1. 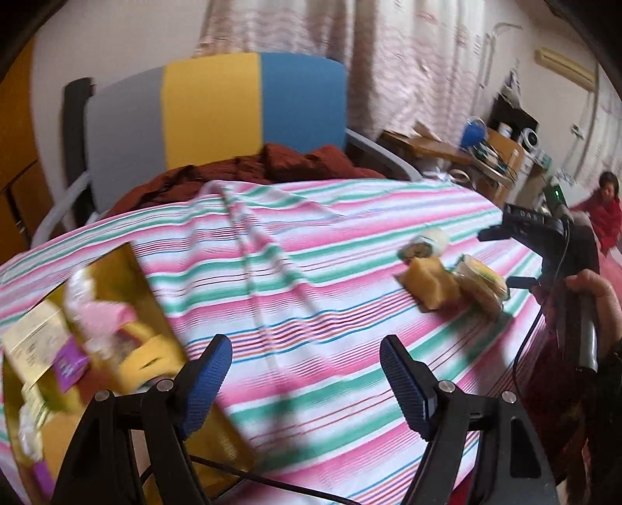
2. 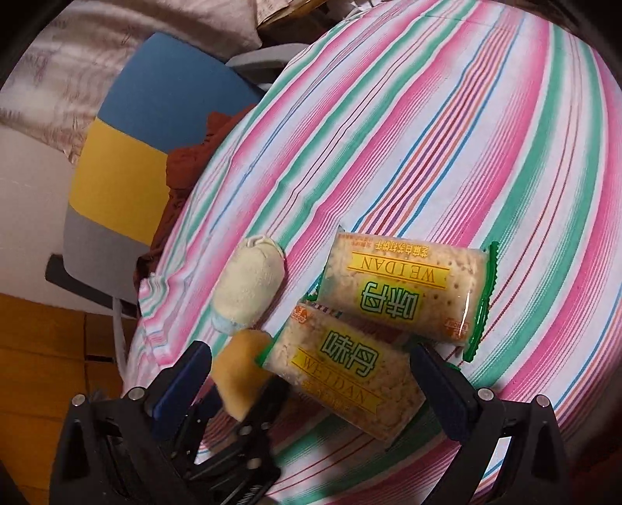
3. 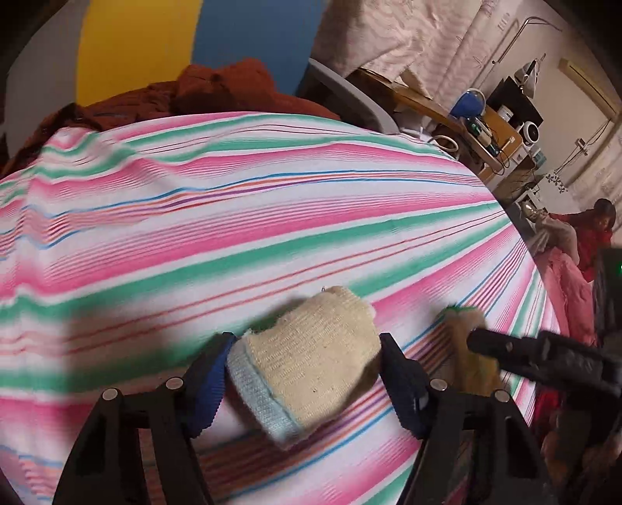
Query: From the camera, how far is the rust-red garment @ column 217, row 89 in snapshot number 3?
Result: Maybe 9.2 inches.
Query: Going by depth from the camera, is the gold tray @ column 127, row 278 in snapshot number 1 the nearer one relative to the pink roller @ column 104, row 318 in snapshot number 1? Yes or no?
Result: No.
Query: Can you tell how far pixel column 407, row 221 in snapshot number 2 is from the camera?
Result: Depth: 5.7 inches.
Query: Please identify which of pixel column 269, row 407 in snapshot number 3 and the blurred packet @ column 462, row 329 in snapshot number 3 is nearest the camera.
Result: Pixel column 269, row 407 in snapshot number 3, by the look of it.
